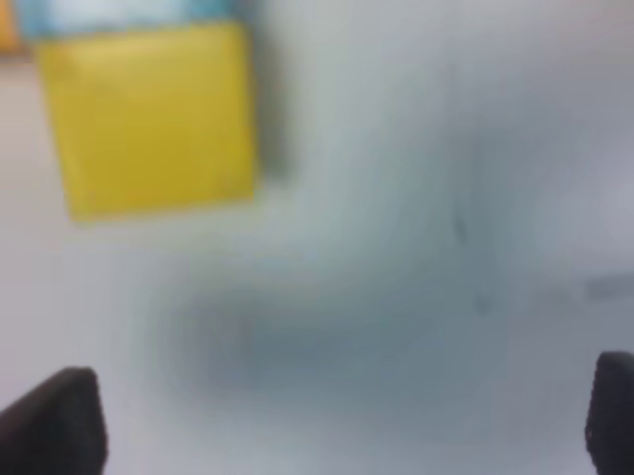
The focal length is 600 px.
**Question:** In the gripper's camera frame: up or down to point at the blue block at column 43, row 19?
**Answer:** In this camera frame, the fingers aim at the blue block at column 43, row 19 once they move up.

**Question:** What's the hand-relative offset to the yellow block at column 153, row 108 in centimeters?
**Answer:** Reaching the yellow block at column 153, row 108 means the fingers travel 3.6 centimetres to the left, 5.0 centimetres up and 2.7 centimetres forward.

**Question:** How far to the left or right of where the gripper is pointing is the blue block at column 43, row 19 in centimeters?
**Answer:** Lining my fingers up with the blue block at column 43, row 19 takes a sideways move of 5.6 centimetres to the left.

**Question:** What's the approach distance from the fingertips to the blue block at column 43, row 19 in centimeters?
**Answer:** Along the tool axis, the blue block at column 43, row 19 sits beyond the tool tip by 2.9 centimetres.

